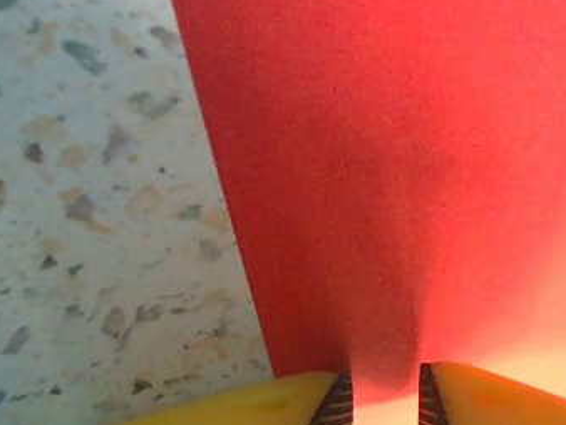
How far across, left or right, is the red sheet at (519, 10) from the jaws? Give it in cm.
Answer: Right: 1.6cm.
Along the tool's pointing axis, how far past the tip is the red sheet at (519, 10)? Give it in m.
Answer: 0.006m.
